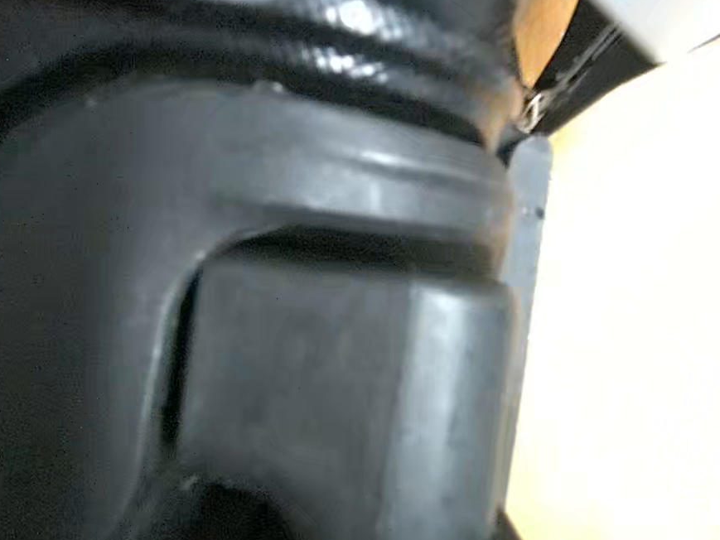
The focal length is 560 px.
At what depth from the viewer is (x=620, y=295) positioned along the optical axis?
27.2 centimetres

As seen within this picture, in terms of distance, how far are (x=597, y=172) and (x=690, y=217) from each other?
0.049 meters

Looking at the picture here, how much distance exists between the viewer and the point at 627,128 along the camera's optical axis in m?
0.267

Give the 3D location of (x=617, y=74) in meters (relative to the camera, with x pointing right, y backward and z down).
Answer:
(0.079, -0.165, -0.056)

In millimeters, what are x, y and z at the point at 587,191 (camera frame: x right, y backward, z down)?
(111, -269, -37)

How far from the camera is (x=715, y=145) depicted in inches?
10.49

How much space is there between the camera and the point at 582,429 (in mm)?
276

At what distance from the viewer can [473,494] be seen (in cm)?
7.2

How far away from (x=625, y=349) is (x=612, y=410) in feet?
0.090

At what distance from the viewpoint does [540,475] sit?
0.909 feet

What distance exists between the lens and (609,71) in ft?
0.544

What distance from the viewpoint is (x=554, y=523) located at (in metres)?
0.278

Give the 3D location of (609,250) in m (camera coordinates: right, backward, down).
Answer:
(0.121, -0.271, -0.010)

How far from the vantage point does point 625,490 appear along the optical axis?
0.277 metres
